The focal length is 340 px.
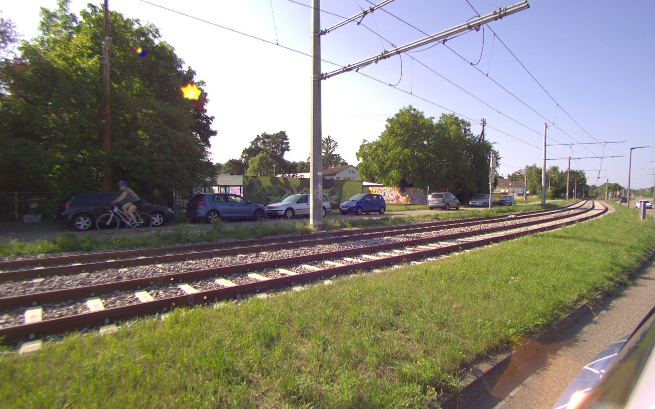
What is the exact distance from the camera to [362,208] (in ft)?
77.9

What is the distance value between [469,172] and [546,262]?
141ft

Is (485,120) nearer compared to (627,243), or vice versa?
(627,243)

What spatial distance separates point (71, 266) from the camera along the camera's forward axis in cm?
716

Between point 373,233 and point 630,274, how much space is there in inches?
270

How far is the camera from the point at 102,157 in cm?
1462

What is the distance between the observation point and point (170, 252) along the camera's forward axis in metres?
8.85

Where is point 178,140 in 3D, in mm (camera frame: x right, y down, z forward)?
(-7249, -2908, 17011)

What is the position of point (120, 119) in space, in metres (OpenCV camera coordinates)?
(-11.24, -4.32, 18.77)

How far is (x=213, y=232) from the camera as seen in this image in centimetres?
1117

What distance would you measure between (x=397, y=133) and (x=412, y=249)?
37911 mm

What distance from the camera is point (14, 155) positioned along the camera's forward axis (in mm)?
13120

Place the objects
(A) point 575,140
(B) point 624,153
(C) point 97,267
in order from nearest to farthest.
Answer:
(C) point 97,267 < (B) point 624,153 < (A) point 575,140

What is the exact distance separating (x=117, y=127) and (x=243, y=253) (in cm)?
1524

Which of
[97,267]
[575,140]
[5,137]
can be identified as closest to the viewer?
[97,267]

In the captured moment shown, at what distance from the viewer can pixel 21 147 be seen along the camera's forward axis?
1356 centimetres

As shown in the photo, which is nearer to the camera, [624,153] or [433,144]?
[624,153]

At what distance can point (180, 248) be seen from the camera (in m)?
9.07

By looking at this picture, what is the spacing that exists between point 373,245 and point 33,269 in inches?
305

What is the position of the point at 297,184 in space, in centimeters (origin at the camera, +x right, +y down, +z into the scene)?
(-241, -149, 3223)

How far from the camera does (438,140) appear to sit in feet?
148

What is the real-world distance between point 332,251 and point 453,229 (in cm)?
754

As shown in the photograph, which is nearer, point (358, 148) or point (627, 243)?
point (627, 243)
